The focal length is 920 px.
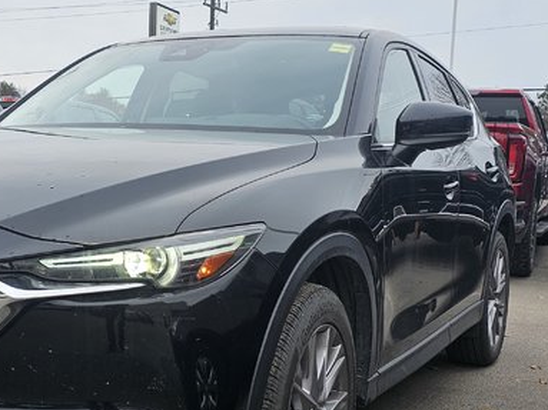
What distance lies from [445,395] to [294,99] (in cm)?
199

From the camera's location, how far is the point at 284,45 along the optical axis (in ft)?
12.6

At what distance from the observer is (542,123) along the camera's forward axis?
13876mm

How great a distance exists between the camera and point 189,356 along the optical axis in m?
2.16

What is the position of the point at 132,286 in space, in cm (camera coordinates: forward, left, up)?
(212, 33, -19)

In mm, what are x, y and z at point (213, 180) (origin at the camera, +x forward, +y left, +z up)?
(2533, 166, 65)

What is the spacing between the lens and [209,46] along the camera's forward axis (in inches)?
156

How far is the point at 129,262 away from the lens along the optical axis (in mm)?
2140

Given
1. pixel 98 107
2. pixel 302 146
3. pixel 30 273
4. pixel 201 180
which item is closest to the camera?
pixel 30 273

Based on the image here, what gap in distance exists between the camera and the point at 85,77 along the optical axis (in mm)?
4076

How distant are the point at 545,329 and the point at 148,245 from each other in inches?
201

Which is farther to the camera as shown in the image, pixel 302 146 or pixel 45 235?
pixel 302 146

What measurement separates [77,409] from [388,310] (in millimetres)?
1489

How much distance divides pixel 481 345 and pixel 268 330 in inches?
122

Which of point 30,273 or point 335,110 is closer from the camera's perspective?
point 30,273

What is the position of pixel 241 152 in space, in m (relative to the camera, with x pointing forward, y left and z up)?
(2.83, 0.10, 0.16)

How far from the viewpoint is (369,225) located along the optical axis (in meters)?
3.12

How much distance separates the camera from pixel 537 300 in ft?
26.4

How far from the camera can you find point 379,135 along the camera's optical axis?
3.49m

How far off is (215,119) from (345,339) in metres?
1.02

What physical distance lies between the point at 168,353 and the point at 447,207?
218cm

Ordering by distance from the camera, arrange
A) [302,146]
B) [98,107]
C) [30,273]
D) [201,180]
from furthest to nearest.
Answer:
[98,107], [302,146], [201,180], [30,273]

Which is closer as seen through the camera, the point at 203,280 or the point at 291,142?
the point at 203,280
